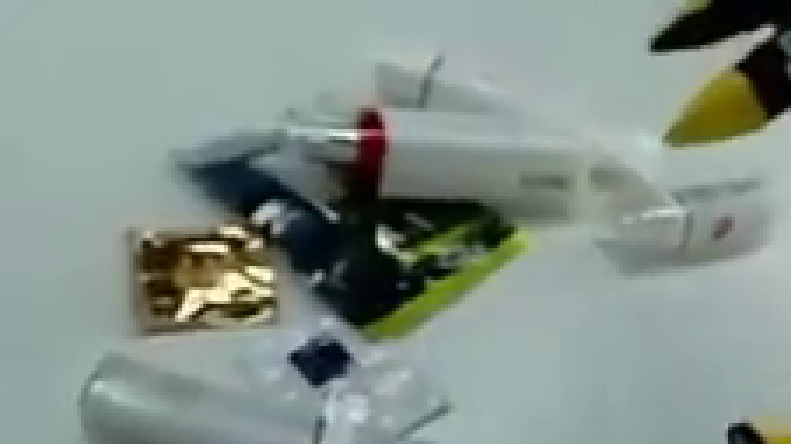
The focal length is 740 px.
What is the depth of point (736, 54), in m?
0.62
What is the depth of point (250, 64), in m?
0.49
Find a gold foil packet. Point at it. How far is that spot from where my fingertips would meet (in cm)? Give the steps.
Where the fingertips would meet: pixel (278, 408), depth ≈ 12.4 cm
Gold foil packet: pixel (201, 277), depth ≈ 32.2 cm
Ahead = object depth − fingertip depth = 32.2 − 12.4 = 19.8 cm
Right of the fingertips ≈ -3.8 cm
Down from the fingertips ≈ 1.8 cm
Total distance = √(ahead² + right² + down²) = √(19.8² + (-3.8)² + 1.8²) = 20.2 cm
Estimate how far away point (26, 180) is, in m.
0.37
